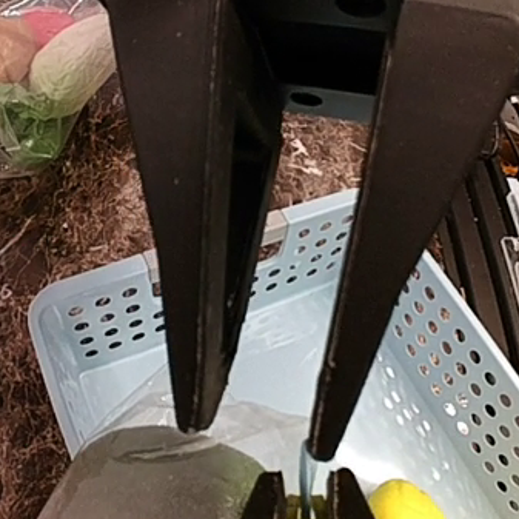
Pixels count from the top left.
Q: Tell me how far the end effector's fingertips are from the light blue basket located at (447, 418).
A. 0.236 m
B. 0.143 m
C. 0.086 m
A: A
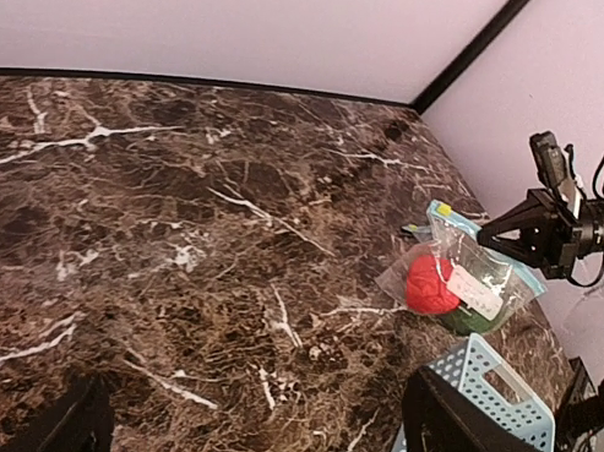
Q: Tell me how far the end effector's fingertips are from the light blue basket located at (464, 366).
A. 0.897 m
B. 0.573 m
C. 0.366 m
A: C
